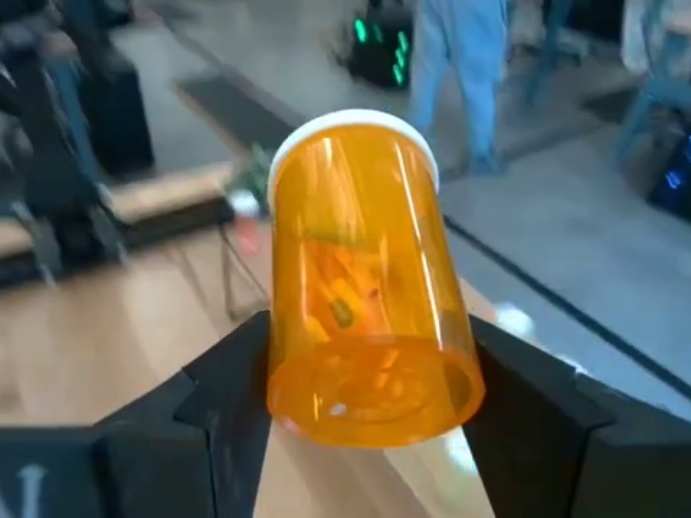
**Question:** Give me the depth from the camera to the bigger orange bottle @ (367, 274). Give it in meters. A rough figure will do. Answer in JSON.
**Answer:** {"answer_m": 0.09}

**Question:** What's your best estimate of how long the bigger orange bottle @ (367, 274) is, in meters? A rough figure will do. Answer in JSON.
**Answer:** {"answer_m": 0.08}

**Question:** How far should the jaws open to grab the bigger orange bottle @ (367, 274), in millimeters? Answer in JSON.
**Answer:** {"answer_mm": 39}

